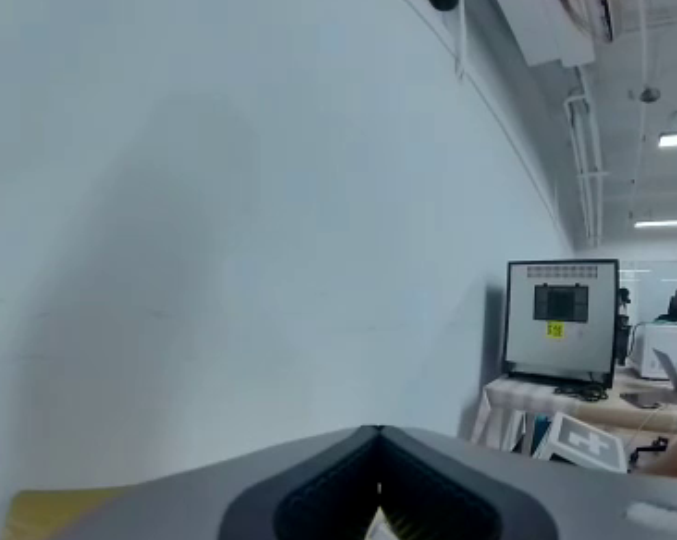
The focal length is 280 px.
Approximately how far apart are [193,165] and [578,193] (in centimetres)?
509.6

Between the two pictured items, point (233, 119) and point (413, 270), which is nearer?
point (233, 119)

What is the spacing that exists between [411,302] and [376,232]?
0.22 metres

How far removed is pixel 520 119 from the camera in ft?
6.42

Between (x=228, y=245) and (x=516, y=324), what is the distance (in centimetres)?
99.3

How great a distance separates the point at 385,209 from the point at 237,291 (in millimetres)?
403

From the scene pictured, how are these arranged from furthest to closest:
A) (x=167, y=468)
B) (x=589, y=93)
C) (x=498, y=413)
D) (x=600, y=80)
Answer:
(x=600, y=80), (x=589, y=93), (x=498, y=413), (x=167, y=468)

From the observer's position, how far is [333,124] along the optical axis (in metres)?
0.58

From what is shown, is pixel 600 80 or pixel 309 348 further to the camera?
pixel 600 80

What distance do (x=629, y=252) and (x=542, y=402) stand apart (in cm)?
619.9

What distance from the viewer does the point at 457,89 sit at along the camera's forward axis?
39.54 inches

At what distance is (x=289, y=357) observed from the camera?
1.593 feet

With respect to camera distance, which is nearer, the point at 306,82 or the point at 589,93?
the point at 306,82

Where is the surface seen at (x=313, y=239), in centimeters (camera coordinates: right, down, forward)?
(-4.8, -5.9, 53.4)

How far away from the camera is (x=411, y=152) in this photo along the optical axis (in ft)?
2.48

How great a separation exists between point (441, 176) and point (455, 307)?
1.465 feet

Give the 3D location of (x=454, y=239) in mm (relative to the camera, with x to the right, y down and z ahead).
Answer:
(391, -108, 893)

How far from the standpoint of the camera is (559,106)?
229.1cm

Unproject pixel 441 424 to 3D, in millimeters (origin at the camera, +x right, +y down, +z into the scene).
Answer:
(330, 514, 798)

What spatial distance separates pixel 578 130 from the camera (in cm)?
190.2

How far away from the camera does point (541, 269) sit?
867mm

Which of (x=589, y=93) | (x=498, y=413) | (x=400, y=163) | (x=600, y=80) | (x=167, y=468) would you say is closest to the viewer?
(x=167, y=468)

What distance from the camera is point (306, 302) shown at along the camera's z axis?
0.52 m
